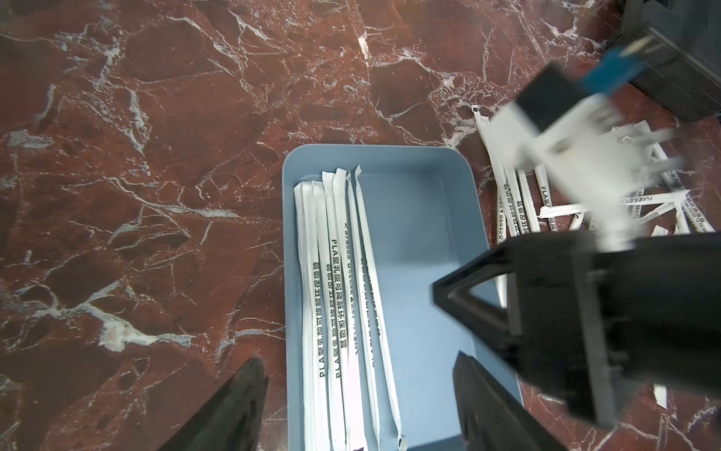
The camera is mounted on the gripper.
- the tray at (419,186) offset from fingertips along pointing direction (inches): 8
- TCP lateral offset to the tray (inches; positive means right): 3
